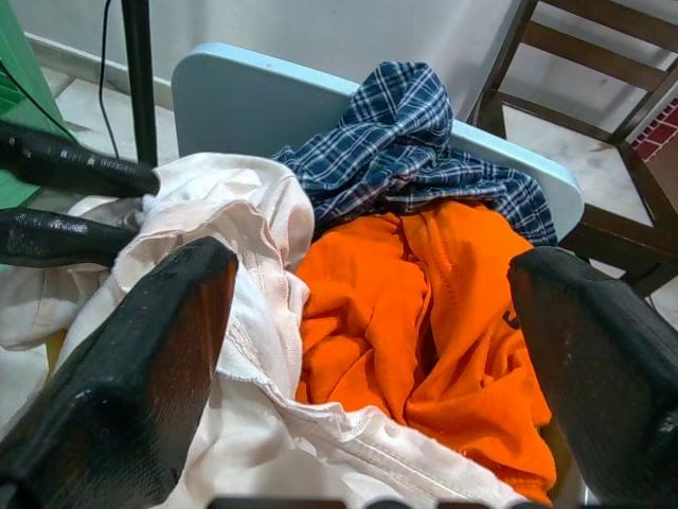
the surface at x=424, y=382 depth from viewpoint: 196 millimeters
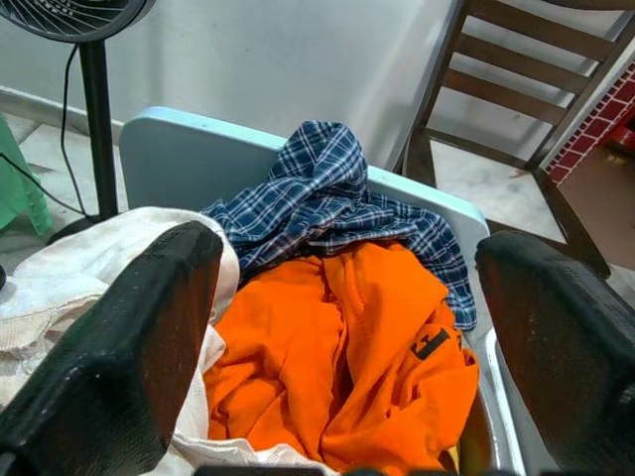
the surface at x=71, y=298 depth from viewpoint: 183 millimeters
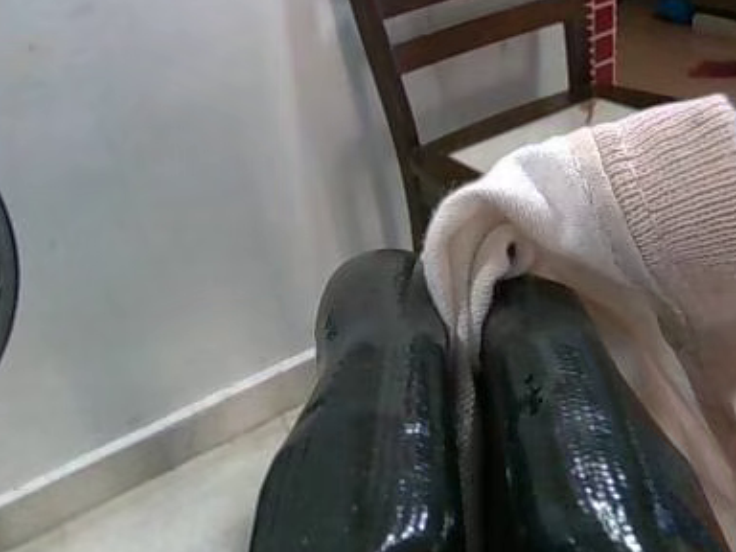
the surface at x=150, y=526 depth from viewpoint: 1103 millimeters
